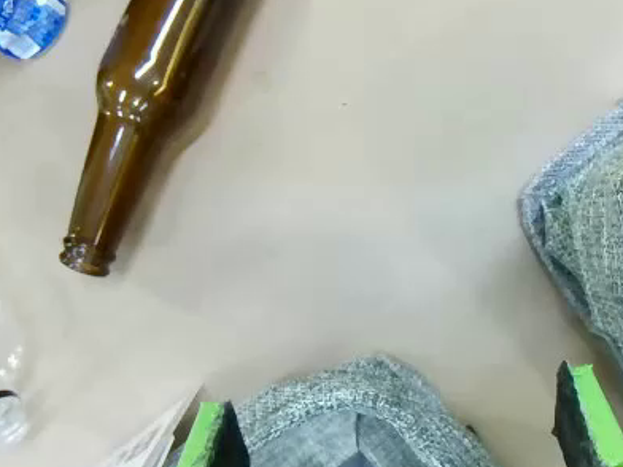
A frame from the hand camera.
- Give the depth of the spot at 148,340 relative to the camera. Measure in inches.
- Somewhere near 10.9 inches.
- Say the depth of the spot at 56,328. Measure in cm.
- Looks like 29.3 centimeters.
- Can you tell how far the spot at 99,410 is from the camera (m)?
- About 0.281 meters.
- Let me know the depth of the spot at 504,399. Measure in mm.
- 230 millimeters.
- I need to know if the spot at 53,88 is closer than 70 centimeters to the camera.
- Yep
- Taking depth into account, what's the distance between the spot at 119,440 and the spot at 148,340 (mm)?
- I'd say 57 millimeters.
